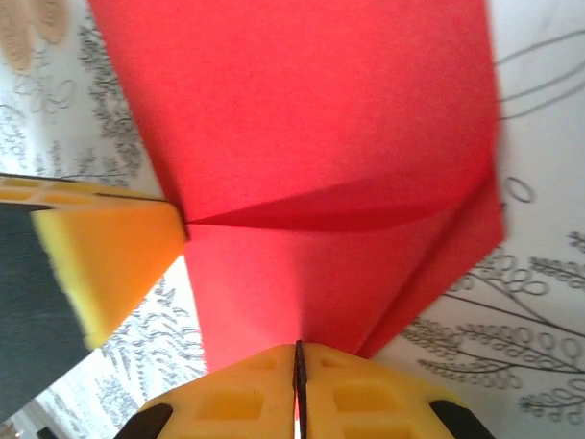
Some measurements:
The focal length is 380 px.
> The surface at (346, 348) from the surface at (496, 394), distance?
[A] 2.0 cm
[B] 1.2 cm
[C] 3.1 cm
C
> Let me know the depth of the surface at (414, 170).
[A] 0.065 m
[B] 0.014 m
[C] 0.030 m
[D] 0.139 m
A
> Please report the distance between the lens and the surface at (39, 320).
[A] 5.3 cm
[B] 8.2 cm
B
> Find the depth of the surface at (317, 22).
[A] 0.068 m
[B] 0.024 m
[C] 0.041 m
A
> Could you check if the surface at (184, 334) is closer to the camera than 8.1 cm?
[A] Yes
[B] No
B
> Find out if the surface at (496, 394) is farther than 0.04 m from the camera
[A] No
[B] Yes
B
